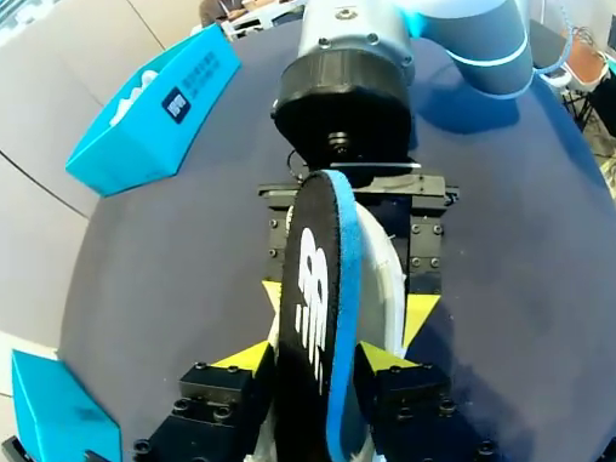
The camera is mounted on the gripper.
(1) The surface at <298, 161> is how far from the camera?
Solution: ~29.8 cm
(2) In three-dimensional space, how far apart are the surface at <298, 161> and the surface at <238, 74>?
Solution: ~38.0 cm
(3) Give me the depth of the surface at <163, 391>.
Solution: ~21.7 cm
(4) I'd like the distance from the camera to the surface at <137, 195>.
Solution: ~40.2 cm
(5) Which one is more distant from the lens: the surface at <375, 405> or the surface at <205, 102>?
Solution: the surface at <205, 102>
